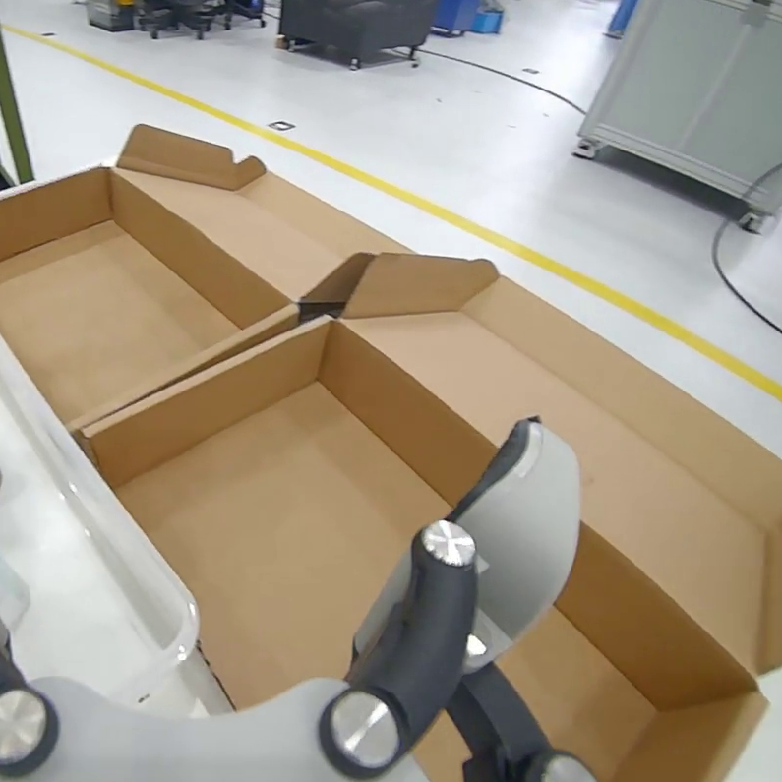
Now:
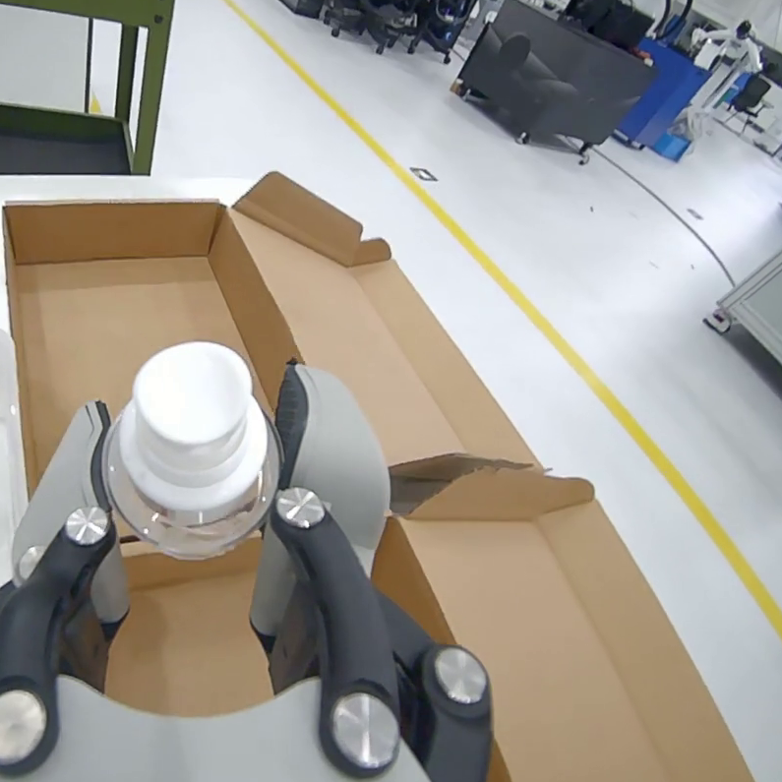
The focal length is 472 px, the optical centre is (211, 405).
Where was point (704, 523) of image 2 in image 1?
[642, 317]
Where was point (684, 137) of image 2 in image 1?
[495, 9]
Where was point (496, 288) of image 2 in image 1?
[384, 196]
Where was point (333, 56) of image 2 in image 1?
[162, 56]
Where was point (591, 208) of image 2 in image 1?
[439, 100]
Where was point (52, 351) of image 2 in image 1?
[12, 330]
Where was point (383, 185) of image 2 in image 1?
[250, 148]
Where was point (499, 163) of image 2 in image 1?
[344, 93]
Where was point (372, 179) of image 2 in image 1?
[239, 146]
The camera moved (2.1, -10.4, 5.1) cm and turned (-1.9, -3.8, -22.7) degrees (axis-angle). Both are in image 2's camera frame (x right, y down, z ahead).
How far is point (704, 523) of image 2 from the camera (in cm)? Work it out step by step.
In image 1: (642, 317)
Lens distortion: too large to triangulate
Depth by eye ≈ 130.8 cm
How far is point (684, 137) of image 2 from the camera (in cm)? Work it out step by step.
In image 1: (495, 9)
Lens distortion: too large to triangulate
Depth by eye ≈ 365.3 cm
